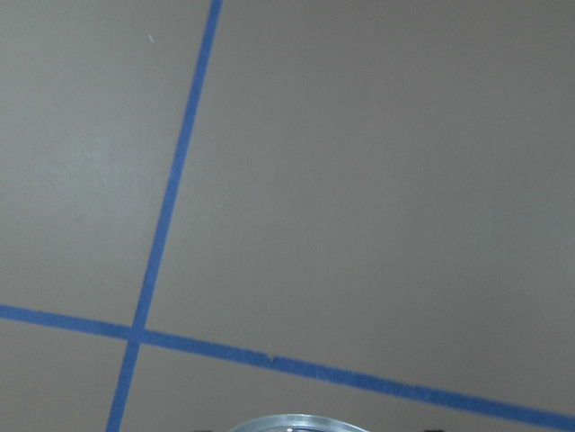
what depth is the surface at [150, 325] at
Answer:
about 0.330 m
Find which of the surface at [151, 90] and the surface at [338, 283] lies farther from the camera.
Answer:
the surface at [151, 90]
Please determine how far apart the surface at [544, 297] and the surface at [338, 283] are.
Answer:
about 0.154 m
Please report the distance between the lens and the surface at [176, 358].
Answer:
about 0.321 m
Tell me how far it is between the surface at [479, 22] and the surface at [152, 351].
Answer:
about 0.411 m
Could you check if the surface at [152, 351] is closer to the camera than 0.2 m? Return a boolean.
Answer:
false
